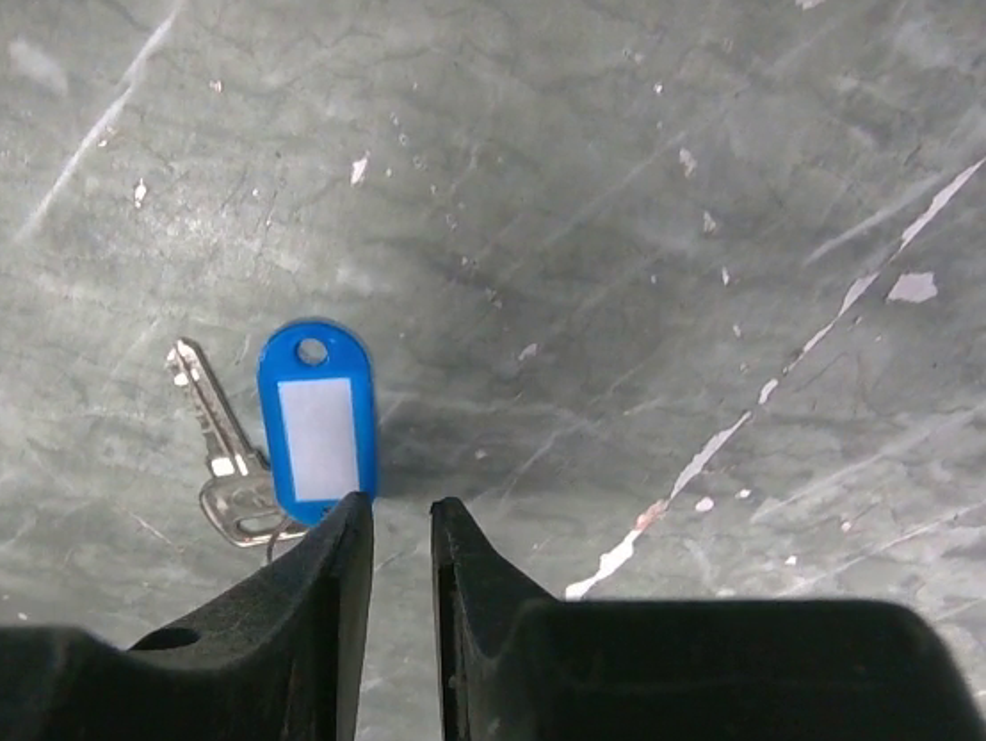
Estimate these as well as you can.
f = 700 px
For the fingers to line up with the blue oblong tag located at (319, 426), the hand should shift 20 mm to the left.
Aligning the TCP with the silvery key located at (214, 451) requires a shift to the left.
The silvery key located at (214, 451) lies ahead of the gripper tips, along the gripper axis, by 9 mm.
